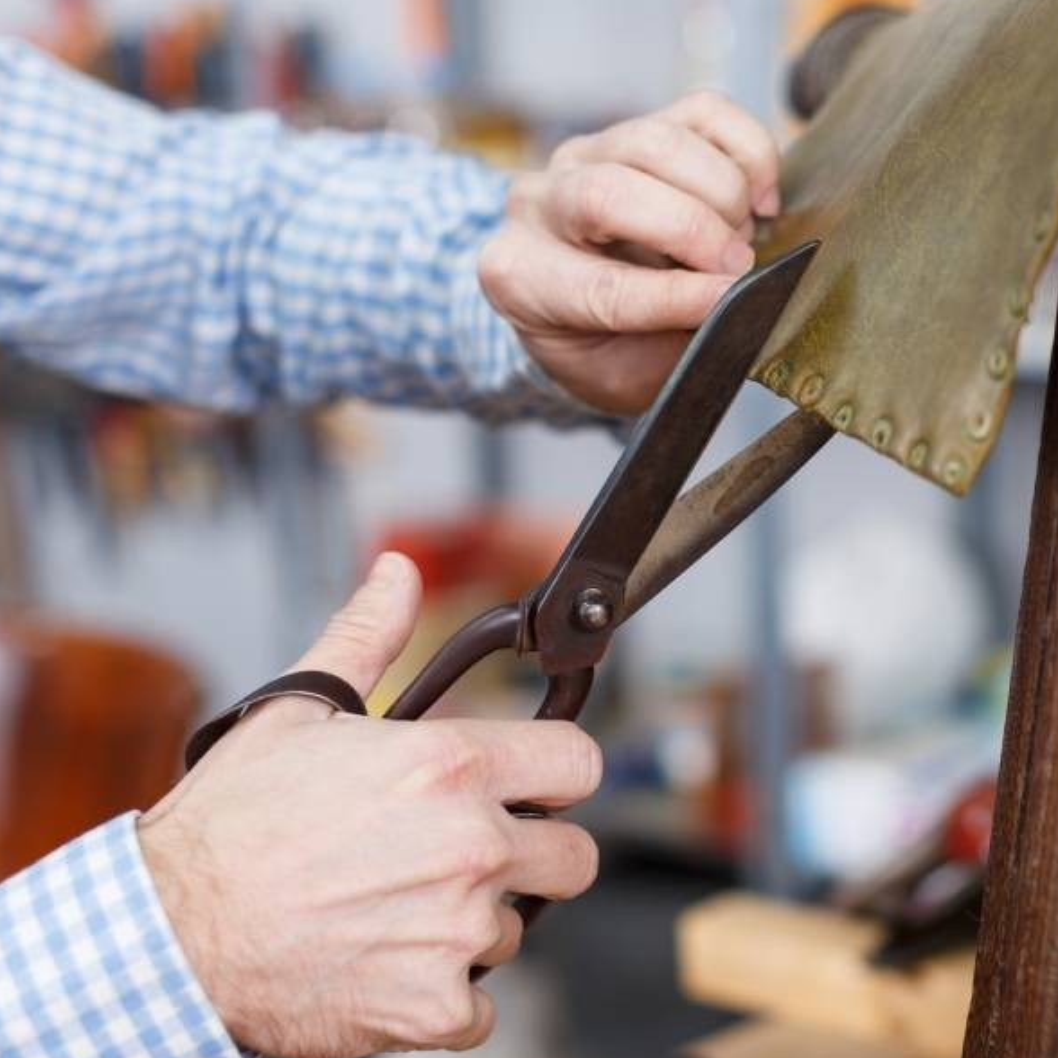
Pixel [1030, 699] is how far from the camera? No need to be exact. 55 cm.
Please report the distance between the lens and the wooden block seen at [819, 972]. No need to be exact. 97 cm.
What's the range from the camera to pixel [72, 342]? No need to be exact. 92 cm.
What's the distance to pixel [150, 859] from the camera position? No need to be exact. 60 cm.
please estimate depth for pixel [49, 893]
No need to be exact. 60 cm.
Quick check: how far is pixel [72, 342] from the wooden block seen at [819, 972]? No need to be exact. 37 cm.
